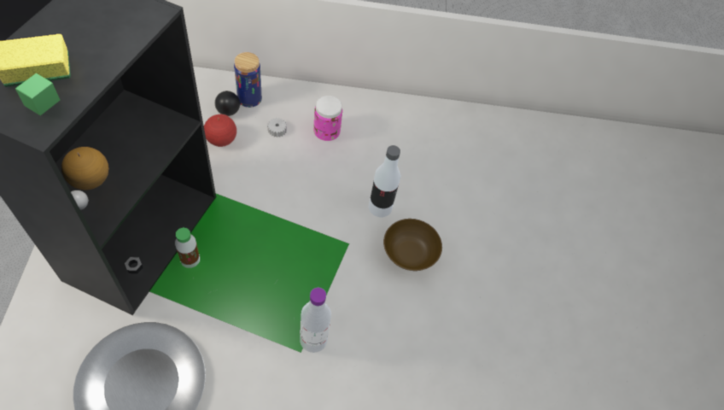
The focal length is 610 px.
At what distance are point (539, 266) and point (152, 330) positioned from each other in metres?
0.903

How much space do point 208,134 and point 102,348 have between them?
22.23 inches

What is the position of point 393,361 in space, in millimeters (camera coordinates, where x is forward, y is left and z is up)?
(1318, -67, -339)

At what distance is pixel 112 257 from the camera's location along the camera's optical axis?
1.372m

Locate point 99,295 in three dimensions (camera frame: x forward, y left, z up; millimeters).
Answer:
(1300, 560, -194)

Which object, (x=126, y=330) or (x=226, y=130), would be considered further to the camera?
(x=226, y=130)

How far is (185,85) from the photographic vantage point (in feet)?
3.843

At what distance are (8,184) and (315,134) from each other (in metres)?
0.790

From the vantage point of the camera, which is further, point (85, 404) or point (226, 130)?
point (226, 130)

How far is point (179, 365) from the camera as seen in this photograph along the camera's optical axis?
1.261 m

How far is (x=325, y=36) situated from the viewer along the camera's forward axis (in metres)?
1.607

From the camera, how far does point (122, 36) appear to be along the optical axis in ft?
3.167

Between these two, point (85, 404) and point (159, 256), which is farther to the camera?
point (159, 256)

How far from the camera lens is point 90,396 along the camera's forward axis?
3.954 ft

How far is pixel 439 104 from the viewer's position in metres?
1.740

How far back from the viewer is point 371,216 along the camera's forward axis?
151.3cm

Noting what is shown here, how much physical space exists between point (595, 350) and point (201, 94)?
119.1 centimetres

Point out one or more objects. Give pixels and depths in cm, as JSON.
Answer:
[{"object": "bottle", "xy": [315, 322], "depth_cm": 118.3}, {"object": "bowl", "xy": [412, 244], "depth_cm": 147.6}, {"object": "jar", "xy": [328, 118], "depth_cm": 155.0}, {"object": "ball", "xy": [227, 102], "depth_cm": 158.6}]
